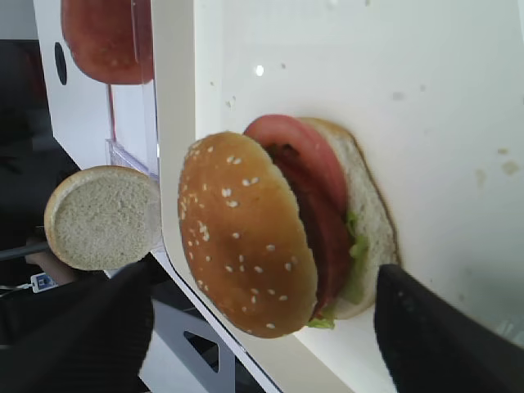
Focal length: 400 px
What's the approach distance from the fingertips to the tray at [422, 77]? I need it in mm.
39 mm
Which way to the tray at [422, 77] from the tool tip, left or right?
right
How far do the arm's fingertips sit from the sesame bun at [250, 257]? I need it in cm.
1.9 cm
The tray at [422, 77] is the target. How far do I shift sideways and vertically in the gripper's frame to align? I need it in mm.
53 mm right / 58 mm up
